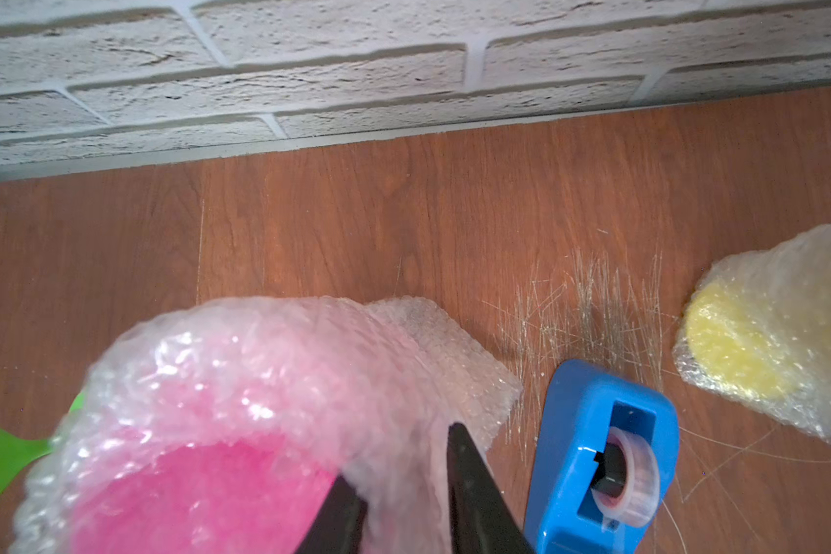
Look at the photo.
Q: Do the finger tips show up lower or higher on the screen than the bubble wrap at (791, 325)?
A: Lower.
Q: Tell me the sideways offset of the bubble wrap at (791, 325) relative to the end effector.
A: 17.9cm right.
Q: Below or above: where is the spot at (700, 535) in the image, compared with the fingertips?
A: Below.
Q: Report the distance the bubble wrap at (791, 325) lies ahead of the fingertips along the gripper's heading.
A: 6.6cm.
